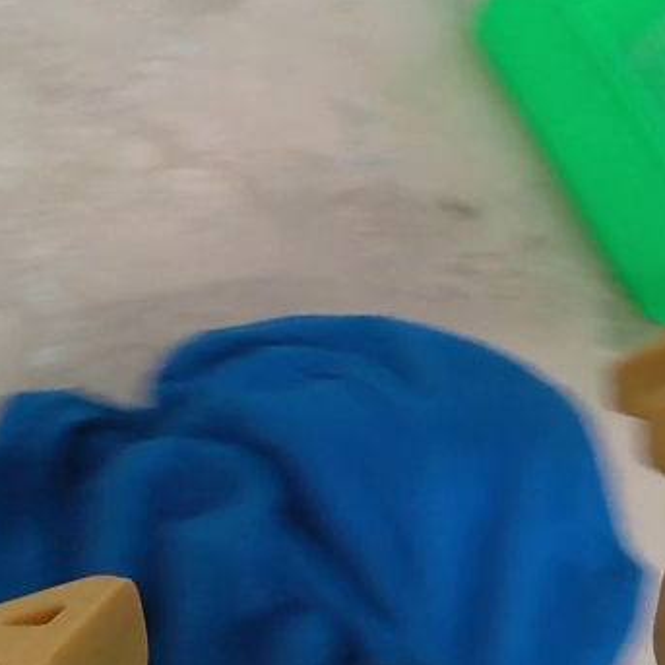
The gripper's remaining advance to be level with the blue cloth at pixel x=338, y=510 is 9 cm.
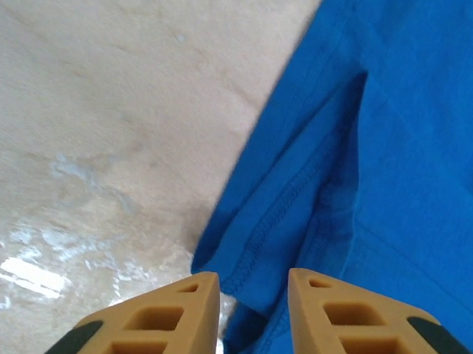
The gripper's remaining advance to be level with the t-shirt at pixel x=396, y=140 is 9 cm.
